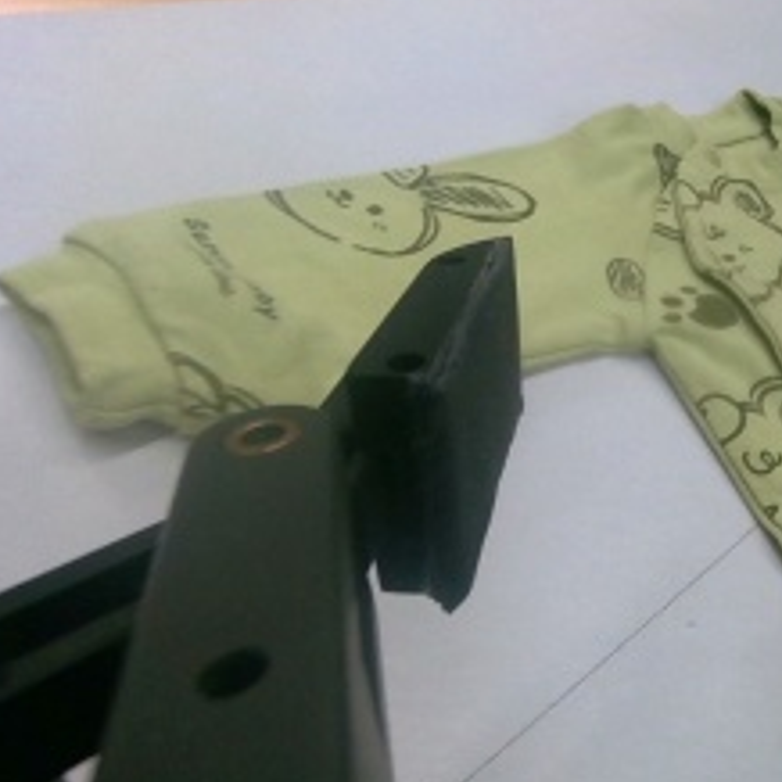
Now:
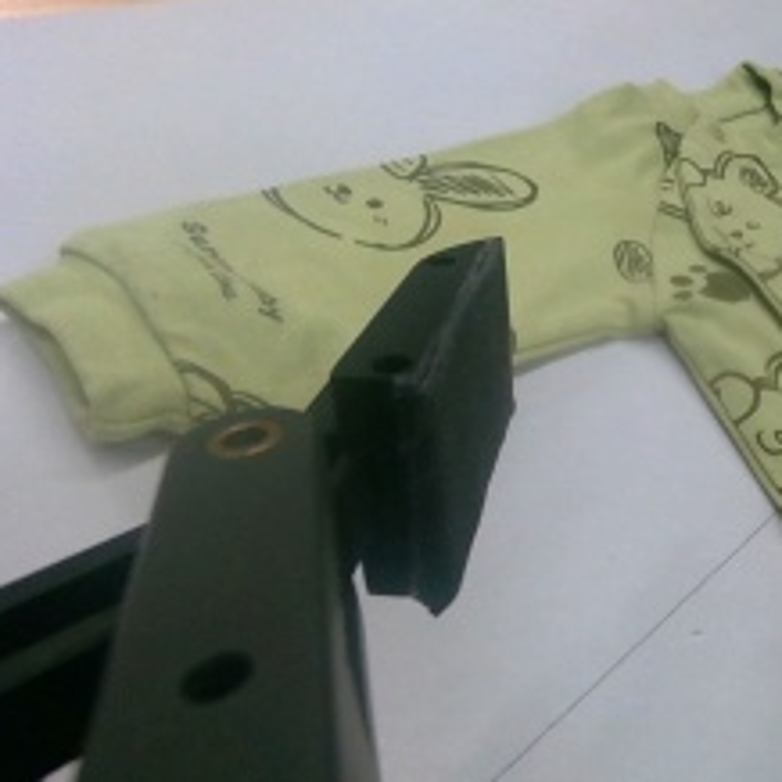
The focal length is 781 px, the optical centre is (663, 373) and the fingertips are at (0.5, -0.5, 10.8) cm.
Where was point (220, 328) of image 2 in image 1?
[216, 323]
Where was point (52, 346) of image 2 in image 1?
[50, 332]
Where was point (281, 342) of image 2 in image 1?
[275, 340]
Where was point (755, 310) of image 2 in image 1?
[742, 335]
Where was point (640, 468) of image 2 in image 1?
[627, 481]
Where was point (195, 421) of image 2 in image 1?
[189, 413]
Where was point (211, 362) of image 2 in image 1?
[206, 356]
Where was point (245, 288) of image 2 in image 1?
[243, 286]
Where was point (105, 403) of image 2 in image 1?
[99, 390]
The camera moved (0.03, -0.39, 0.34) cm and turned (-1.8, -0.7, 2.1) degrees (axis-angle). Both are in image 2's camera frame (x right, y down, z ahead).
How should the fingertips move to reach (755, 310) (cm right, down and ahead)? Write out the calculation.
In image 1: (742, 335)
Lens distortion: small
Without the rotation = (742, 335) rotated by (1.8, 0.7, -2.1) degrees = (750, 307)
Disparity in x = 750 - 755 = -5 px, too small to triangulate
Depth ~ 27.2 cm
Right of the camera = (x - centre x) * depth / focal length = (755 - 663) * 27.2 / 781 = 3.2 cm
Down from the camera = (y - centre y) * depth / focal length = (310 - 373) * 27.2 / 781 = -2.2 cm
From the fingertips = (right, down, depth) - fingertips = (3.2, -2.2, 27.2) - (0.5, -0.5, 10.8) = (2.7, -1.7, 16.4) cm
Is that point where the fingertips would close? no
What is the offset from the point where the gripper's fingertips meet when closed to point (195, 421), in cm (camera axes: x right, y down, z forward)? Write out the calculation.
In image 1: (189, 413)
Lens distortion: small
Without the rotation = (189, 413) rotated by (1.8, 0.7, -2.1) degrees = (204, 405)
Disparity in y = 405 - 421 = -16 px
Pixels from centre = 405 - 373 = 32 px
Depth = (focal length * move down - pixels from centre * move ahead) / disparity = (781 * (-0.39) - 32 * 0.34) / (-16) = (-304.59 - 10.88) / (-16) = -315.47 / (-16) = 19.7 cm
Right of the camera = (x - centre x) * depth / focal length = (195 - 663) * 19.7 / 781 = -11.8 cm
Down from the camera = (y - centre y) * depth / focal length = (421 - 373) * 19.7 / 781 = 1.2 cm
From the fingertips = (right, down, depth) - fingertips = (-11.8, 1.2, 19.7) - (0.5, -0.5, 10.8) = (-12.3, 1.7, 8.9) cm
Is that point where the fingertips would close? no
